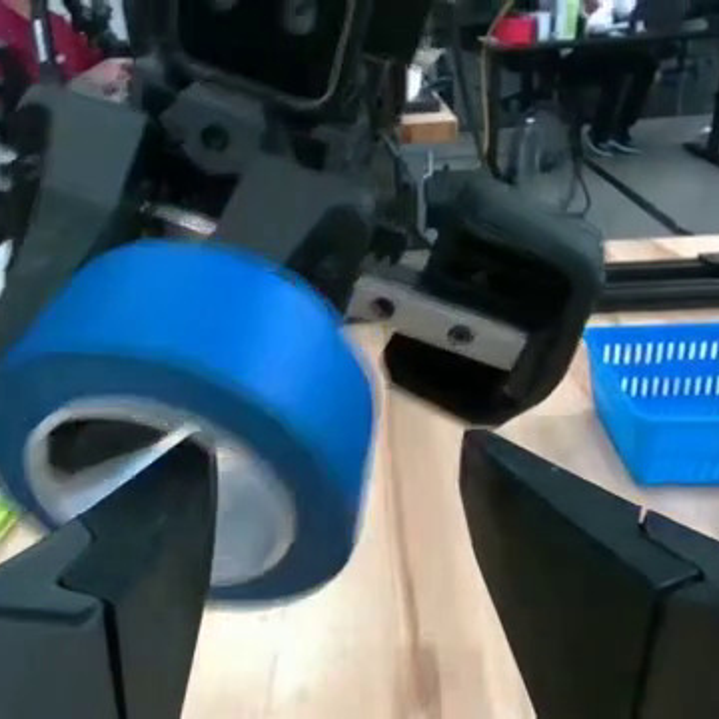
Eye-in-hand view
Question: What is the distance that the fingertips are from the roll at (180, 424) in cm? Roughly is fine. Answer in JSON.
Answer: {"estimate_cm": 4}

